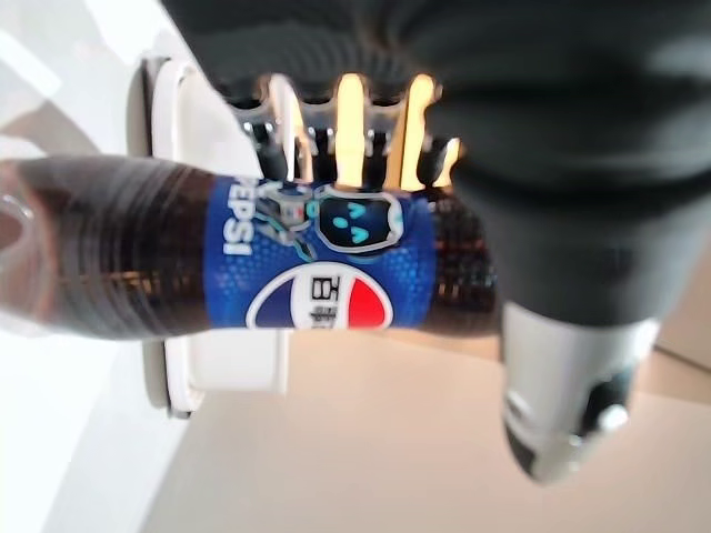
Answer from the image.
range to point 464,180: 64 millimeters
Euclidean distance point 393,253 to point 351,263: 14 millimeters
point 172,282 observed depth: 104 millimeters
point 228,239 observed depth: 105 millimeters
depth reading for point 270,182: 118 millimeters
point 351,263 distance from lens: 111 millimeters
